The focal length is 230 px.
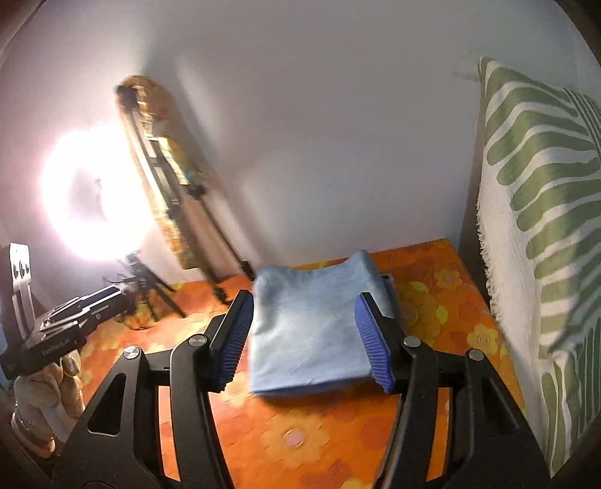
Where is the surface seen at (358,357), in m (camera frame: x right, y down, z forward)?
(0.083, 0.173, 0.295)

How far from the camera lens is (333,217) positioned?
1.532 ft

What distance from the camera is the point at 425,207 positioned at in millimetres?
443

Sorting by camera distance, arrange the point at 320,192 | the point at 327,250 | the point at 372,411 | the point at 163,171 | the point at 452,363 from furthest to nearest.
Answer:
the point at 327,250 → the point at 320,192 → the point at 163,171 → the point at 372,411 → the point at 452,363

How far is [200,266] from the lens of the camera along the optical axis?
20.11 inches

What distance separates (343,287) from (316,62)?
38.4cm

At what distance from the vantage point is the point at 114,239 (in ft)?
1.253

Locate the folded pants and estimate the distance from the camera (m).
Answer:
(312, 327), 0.362 m

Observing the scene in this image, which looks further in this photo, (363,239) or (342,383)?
(363,239)

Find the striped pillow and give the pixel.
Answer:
(541, 211)

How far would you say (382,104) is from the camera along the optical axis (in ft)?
1.063

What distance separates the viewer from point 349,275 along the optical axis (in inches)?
16.27

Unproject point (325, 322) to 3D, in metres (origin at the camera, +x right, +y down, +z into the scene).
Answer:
(0.040, 0.141, 0.364)

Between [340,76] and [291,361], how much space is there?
45.3 centimetres

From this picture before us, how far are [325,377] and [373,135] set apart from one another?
391 mm

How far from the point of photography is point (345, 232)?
48.7 cm

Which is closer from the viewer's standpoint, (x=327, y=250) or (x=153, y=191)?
(x=153, y=191)

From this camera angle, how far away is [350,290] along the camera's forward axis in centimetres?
39.3

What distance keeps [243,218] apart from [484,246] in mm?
488
